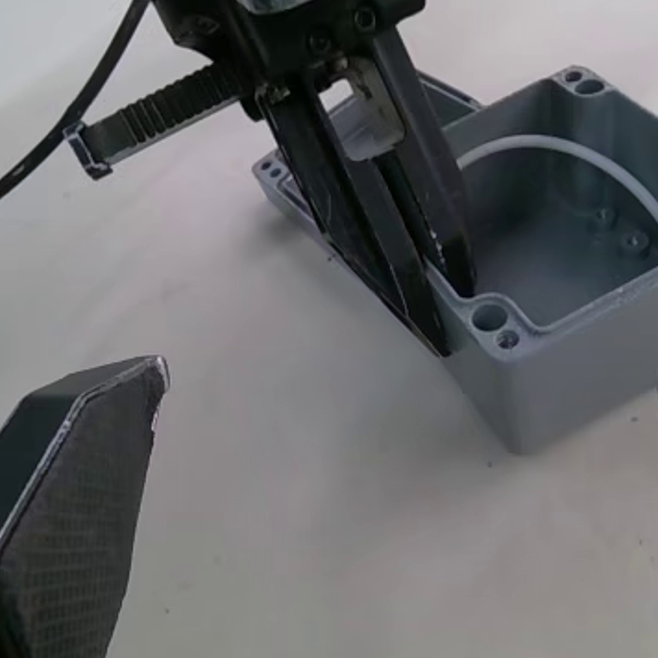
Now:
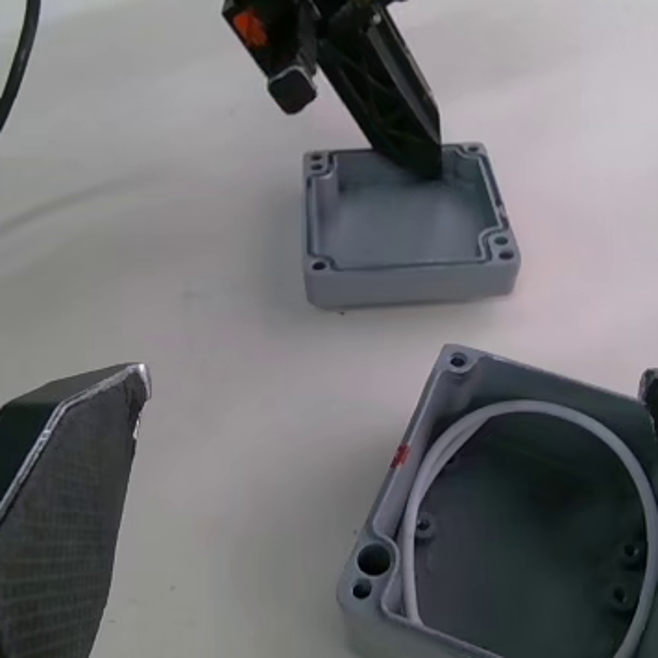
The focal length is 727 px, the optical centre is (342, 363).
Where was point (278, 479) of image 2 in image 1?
[287, 427]
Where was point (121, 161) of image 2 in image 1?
[78, 207]
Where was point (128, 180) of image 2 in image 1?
[88, 220]
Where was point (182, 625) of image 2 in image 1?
[226, 592]
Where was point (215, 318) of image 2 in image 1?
[195, 308]
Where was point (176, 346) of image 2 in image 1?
[164, 345]
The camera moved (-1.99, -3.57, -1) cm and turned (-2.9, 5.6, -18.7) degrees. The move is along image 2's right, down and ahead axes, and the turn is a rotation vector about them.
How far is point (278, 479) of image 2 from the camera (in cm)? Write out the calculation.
Same point in image 1: (287, 427)
Lens distortion: small
With the camera's turn undone = (287, 427) rotated by (2.9, -5.6, 18.7) degrees = (204, 358)
Parallax in y = 358 - 479 = -121 px
Pixels from centre = 358 - 363 = -5 px
Depth = (focal length × move down - pixels from centre × move ahead) / parallax = (727 × (-3.57) - (-5) × (-1)) / (-121) = (-2595.39 - 5) / (-121) = -2600.39 / (-121) = 21.5 cm
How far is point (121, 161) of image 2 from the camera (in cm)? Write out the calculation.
Same point in image 1: (78, 207)
Lens distortion: small
With the camera's turn undone = (78, 207) rotated by (2.9, -5.6, 18.7) degrees = (66, 69)
Parallax in y = 69 - 161 = -92 px
Pixels from centre = 69 - 363 = -294 px
Depth = (focal length × move down - pixels from centre × move ahead) / parallax = (727 × (-3.57) - (-294) × (-1)) / (-92) = (-2595.39 - 294) / (-92) = -2889.39 / (-92) = 31.4 cm
